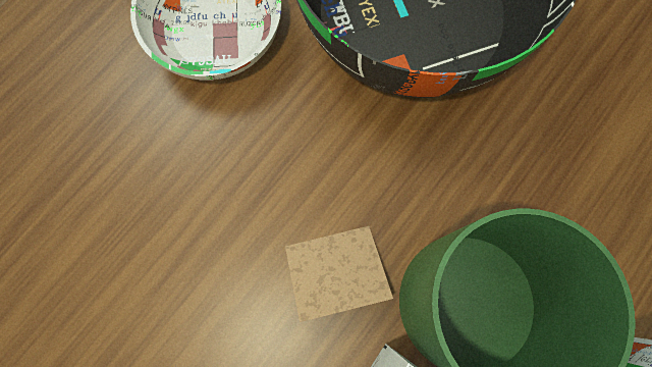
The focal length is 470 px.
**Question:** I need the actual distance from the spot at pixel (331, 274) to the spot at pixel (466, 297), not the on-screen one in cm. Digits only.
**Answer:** 8.4

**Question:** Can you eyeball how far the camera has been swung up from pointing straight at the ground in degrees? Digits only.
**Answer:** 13

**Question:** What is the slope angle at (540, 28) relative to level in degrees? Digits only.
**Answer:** 77

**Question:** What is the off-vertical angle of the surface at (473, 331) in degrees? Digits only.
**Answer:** 90

